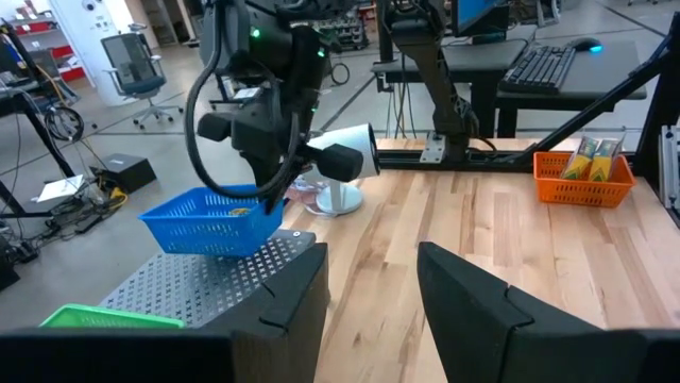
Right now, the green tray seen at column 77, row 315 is 14.4 inches from the gripper tips.
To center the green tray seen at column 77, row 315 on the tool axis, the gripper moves 10.7 inches left and 6.7 inches down.
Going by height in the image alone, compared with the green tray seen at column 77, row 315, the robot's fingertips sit higher.
